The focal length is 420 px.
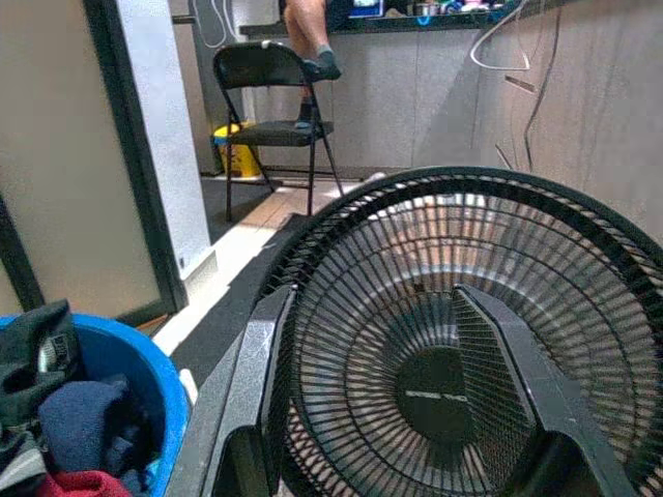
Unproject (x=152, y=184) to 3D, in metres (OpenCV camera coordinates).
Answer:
(-0.463, -0.153, 1.092)

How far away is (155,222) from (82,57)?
0.41m

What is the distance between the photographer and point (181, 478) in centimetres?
6.3

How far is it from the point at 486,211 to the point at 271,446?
0.892 ft

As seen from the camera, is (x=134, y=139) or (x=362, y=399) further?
(x=134, y=139)

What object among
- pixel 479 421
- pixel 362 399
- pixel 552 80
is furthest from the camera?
pixel 552 80

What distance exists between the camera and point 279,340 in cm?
8.4

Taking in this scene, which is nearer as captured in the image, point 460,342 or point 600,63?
point 460,342

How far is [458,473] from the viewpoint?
0.31 meters

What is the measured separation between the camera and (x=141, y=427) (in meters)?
0.31

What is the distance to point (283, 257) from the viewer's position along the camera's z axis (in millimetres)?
340

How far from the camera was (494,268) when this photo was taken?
30.9cm

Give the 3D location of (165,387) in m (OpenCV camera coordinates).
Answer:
(-0.108, 0.094, 0.274)

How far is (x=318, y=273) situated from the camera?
34.1 cm

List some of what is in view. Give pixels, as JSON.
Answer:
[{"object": "folding chair", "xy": [272, 98]}]

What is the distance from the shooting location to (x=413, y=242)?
1.071 feet

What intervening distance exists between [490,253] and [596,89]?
1.864 ft

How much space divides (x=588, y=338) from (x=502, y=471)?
0.25m
